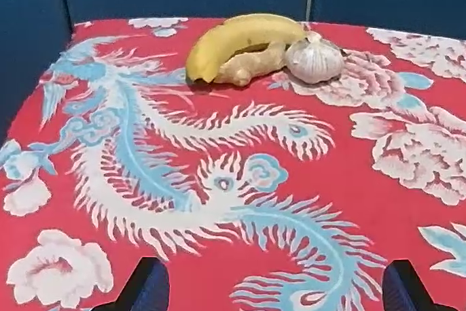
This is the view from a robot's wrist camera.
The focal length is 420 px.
Q1. Does the garlic bulb at pixel column 313, row 58 fit in 11 centimetres of space side to side?
A1. Yes

Q2. How far from the camera would you say the yellow banana is? Round it. Write numbers in words.
A2. Forty-one centimetres

Q3. I'm wondering how far the yellow banana at pixel column 248, row 30 is from the garlic bulb at pixel column 313, row 58. Round it. Write numbers in words.
A3. Eight centimetres

